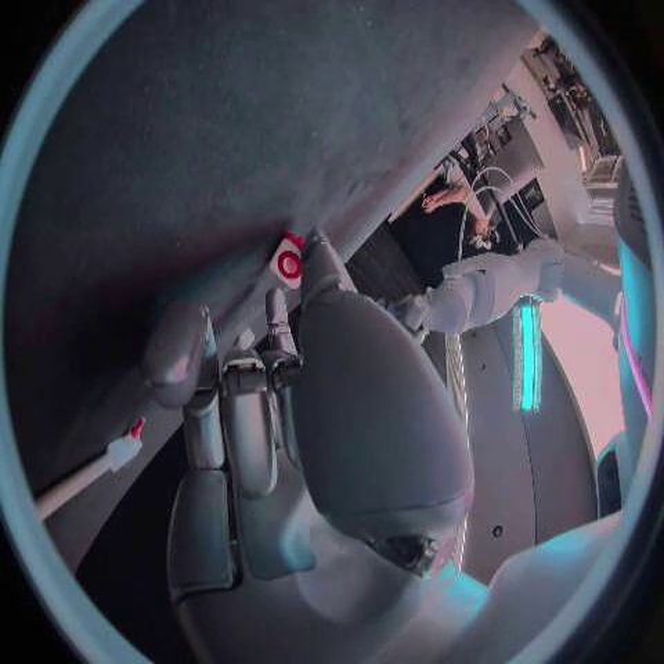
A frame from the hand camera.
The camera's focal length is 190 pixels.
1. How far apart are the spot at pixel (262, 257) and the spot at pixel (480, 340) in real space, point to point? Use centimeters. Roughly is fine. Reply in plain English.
A straight line from the spot at pixel (262, 257) to the spot at pixel (480, 340) would be 249 cm long.
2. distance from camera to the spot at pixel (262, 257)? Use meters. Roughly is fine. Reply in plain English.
In camera coordinates, the spot at pixel (262, 257) has a depth of 0.11 m.
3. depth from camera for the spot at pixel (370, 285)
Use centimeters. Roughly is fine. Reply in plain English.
In this image, the depth of the spot at pixel (370, 285) is roughly 154 cm.
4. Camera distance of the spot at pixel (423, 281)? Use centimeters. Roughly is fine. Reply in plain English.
From where the picture was taken, the spot at pixel (423, 281) is about 241 cm away.
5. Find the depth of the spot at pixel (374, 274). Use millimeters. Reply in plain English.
The spot at pixel (374, 274) is at a depth of 1655 mm.
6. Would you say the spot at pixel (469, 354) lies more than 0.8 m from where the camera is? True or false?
True
